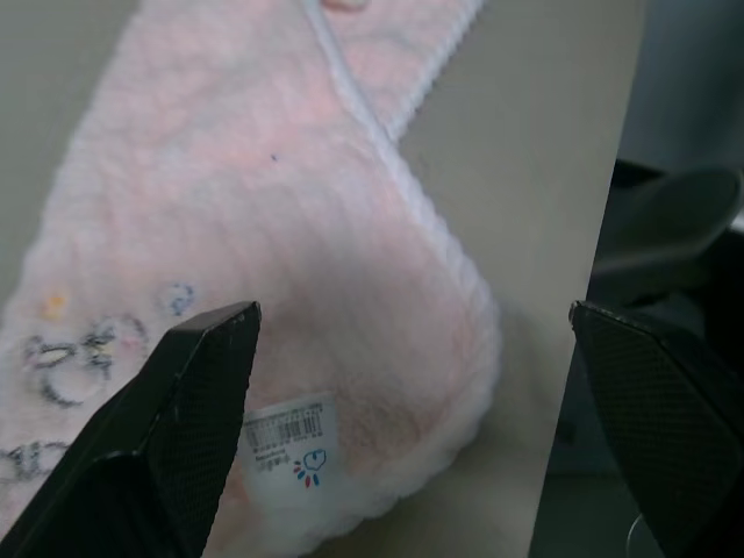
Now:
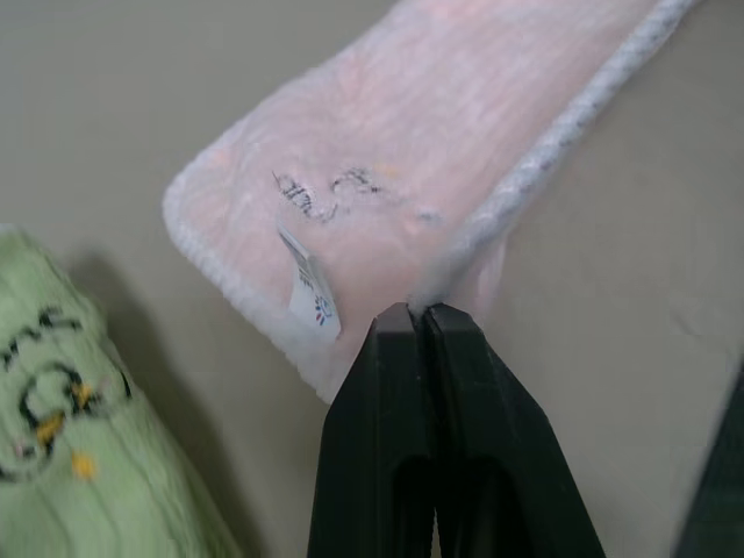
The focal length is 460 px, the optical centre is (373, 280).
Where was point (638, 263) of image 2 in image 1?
[423, 294]
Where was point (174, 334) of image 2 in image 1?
out of view
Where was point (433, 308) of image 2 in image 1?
on the gripper
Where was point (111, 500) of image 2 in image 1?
out of view
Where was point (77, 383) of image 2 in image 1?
out of view
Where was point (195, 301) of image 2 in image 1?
out of view
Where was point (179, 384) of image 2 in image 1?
out of view
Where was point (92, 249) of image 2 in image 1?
out of view
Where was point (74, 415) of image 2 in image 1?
out of view
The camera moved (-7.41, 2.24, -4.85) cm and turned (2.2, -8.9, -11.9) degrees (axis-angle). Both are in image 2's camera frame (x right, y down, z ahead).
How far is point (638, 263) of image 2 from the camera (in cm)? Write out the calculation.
Same point in image 1: (423, 294)
Lens distortion: small
With the camera's turn undone = (423, 294) rotated by (-2.2, 8.9, 11.9) degrees = (491, 330)
Disparity in x = 491 - 638 = -147 px
Pixels from centre = 491 - 373 = 118 px
Depth = (focal length * move right - pixels from centre * move ahead) / disparity = (460 * (-7.41) - 118 * (-4.85)) / (-147) = (-3408.6 - (-572.3)) / (-147) = -2836.3 / (-147) = 19.3 cm
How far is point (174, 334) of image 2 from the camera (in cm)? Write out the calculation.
Same point in image 1: out of view, so can't triangulate
Estimated depth: about 18.3 cm
